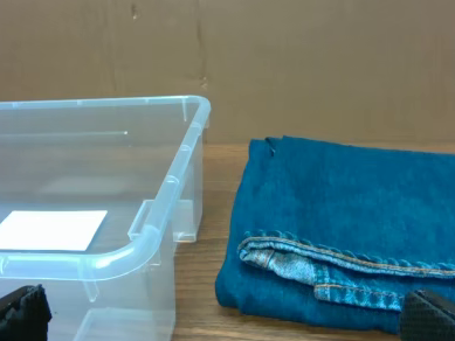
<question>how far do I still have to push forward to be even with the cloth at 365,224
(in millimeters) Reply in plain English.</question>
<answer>The gripper's remaining advance to be level with the cloth at 365,224 is 217mm.</answer>
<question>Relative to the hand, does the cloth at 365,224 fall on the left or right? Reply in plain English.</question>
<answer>To bring the tool in line with the cloth at 365,224, nudge it right.</answer>
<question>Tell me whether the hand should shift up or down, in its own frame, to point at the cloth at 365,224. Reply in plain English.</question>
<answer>In the tool frame, the vertical direction toward the cloth at 365,224 is down.</answer>
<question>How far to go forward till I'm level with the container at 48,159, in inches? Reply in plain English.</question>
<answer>To be level with the container at 48,159, the gripper must still advance 14.0in.</answer>
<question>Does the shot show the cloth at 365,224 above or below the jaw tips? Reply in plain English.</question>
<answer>In the shot, the cloth at 365,224 is above the jaw tips.</answer>
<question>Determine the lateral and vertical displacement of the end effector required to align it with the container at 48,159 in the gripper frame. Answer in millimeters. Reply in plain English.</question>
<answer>To center the container at 48,159 on the tool axis, the gripper moves 218mm to the left and 112mm down.</answer>
